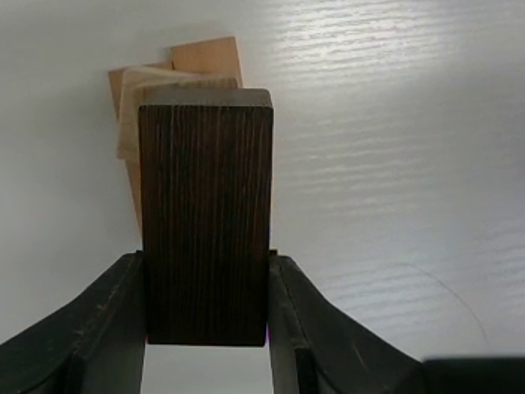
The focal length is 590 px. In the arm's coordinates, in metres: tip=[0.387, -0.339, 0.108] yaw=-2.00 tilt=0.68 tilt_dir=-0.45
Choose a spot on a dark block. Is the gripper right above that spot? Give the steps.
Dark block: pixel (205, 164)
Going straight down, the gripper lands at: (206, 267)
Offset right in the picture ≈ 0.001 m
Offset up in the picture ≈ 0.028 m
Picture right, in the arm's axes = (cos(yaw), sin(yaw)) = (cos(-2.00), sin(-2.00)) = (-0.416, -0.909)
Picture up, in the arm's axes = (-sin(yaw), cos(yaw)) = (0.909, -0.416)
Move = offset right · picture right + offset up · picture up = 0.001 · (-0.416, -0.909) + 0.028 · (0.909, -0.416) = (0.025, -0.013) m
New position = tip + move = (0.387, -0.339) + (0.025, -0.013) = (0.412, -0.352) m
Length of the move = √(0.025² + (-0.013)²) = 0.028 m
Lined up (within 0.02 m)? 0.028 ≥ 0.02, so no
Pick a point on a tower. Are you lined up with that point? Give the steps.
Tower: pixel (192, 71)
Going straight down, the gripper lands at: (206, 267)
Offset right in the picture ≈ -0.007 m
Offset up in the picture ≈ 0.049 m
Picture right, in the arm's axes = (cos(yaw), sin(yaw)) = (cos(-2.00), sin(-2.00)) = (-0.416, -0.909)
Picture up, in the arm's axes = (-sin(yaw), cos(yaw)) = (0.909, -0.416)
Move = offset right · picture right + offset up · picture up = -0.007 · (-0.416, -0.909) + 0.049 · (0.909, -0.416) = (0.047, -0.014) m
New position = tip + move = (0.387, -0.339) + (0.047, -0.014) = (0.434, -0.353) m
Length of the move = √(0.047² + (-0.014)²) = 0.049 m
Lined up (within 0.02 m)? 0.049 ≥ 0.02, so no
